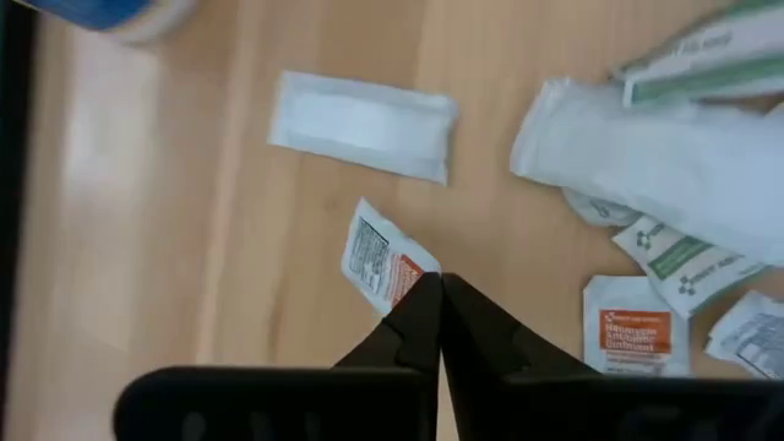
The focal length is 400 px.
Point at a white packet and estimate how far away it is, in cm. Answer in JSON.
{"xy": [376, 126], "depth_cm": 16.7}
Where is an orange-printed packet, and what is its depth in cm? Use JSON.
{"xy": [387, 261], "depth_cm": 16.6}
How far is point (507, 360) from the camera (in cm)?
6.1
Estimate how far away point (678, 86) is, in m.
0.127
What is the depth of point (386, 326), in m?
0.073
